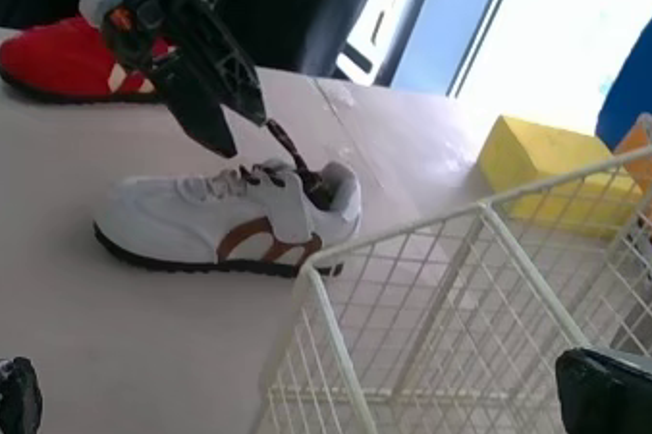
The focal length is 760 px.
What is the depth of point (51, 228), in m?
0.457
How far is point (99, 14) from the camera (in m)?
0.420
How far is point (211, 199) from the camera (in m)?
0.431
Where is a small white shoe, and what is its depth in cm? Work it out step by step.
Pixel: (236, 218)
Endpoints: (97, 217), (359, 217)
Span in the image = 359 - 97 = 262 px
Real span ≈ 15.8 cm
Depth = focal length · real span / span in the image = 760 · 15.8 / 262 = 45.8 cm
